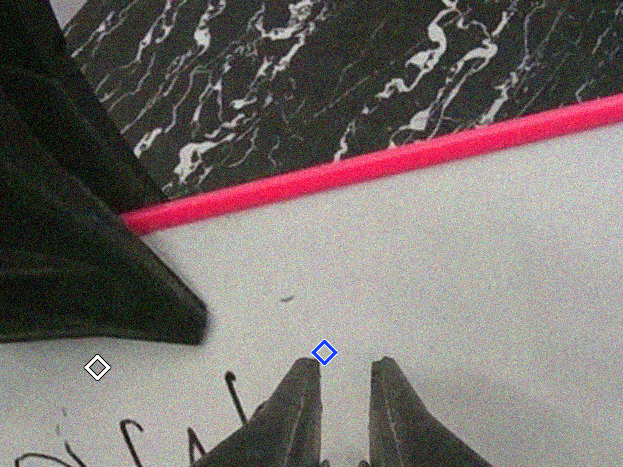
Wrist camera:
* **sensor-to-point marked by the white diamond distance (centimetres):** 21.5
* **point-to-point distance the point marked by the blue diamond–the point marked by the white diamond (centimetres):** 7.1
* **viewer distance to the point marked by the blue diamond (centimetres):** 20.2
